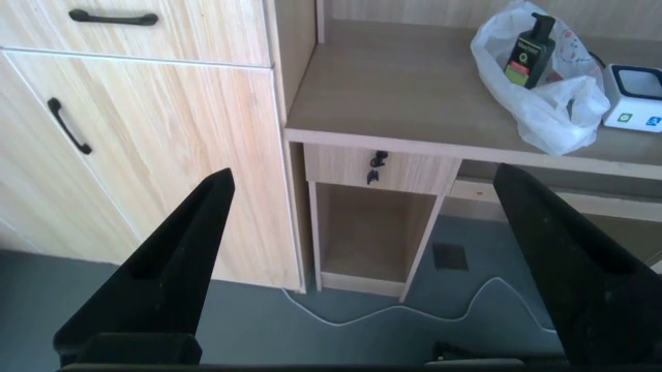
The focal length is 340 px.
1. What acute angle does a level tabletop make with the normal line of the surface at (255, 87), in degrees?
5
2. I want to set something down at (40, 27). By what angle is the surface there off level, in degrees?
85
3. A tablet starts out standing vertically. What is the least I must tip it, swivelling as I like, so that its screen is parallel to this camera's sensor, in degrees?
51
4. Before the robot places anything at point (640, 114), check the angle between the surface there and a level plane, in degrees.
79
